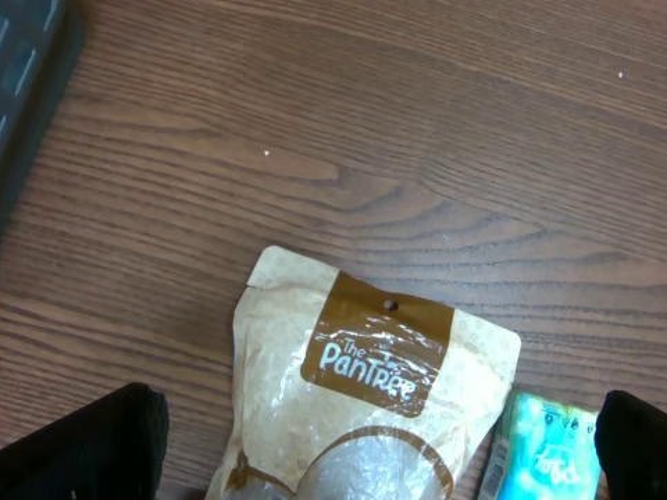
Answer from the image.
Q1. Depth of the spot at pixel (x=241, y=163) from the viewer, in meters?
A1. 0.274 meters

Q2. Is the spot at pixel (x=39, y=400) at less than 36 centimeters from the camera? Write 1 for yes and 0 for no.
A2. 1

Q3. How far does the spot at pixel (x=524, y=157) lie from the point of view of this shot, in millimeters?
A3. 275 millimeters

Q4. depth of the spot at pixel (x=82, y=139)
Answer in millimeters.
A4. 276 millimeters

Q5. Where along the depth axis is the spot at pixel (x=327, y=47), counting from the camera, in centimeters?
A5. 28.7 centimeters

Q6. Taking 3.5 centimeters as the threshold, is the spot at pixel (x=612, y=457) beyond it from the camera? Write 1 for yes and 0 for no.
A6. 1

